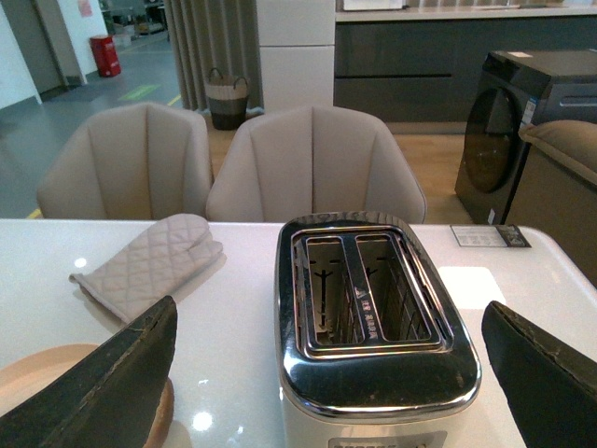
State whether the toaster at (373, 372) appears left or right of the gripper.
right
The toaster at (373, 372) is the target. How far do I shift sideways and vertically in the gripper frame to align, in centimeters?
4.5 right and 14.9 down
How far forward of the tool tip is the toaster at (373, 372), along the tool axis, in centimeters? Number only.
9.9
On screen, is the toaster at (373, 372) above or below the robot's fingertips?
below
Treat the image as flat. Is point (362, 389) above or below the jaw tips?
below
